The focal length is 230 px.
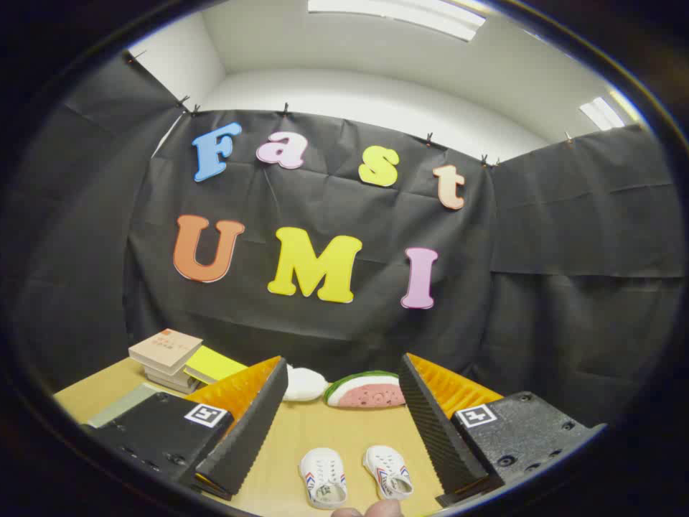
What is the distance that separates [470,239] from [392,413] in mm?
939

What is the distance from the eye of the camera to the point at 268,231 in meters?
0.883

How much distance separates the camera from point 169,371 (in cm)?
41.2

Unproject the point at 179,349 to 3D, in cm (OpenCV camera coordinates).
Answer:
(-51.9, 32.1, 52.9)

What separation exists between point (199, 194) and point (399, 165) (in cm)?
93.6

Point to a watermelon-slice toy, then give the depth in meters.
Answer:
(367, 390), 0.585 meters

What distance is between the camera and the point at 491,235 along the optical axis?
1020mm

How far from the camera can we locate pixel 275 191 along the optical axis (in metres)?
0.899

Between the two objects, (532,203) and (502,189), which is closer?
(532,203)

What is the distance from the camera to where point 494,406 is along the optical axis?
5.9 centimetres

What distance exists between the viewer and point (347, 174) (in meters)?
0.955

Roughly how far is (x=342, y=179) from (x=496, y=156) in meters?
1.046

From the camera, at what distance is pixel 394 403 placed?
0.578 metres

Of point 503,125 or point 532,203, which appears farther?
point 503,125

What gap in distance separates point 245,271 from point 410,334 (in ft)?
2.482

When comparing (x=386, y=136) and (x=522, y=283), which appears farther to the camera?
(x=386, y=136)

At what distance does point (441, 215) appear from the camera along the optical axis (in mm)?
1018

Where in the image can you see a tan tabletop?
(304, 438)

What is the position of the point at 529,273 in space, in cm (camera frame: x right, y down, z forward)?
(81.3, 7.1, 77.3)
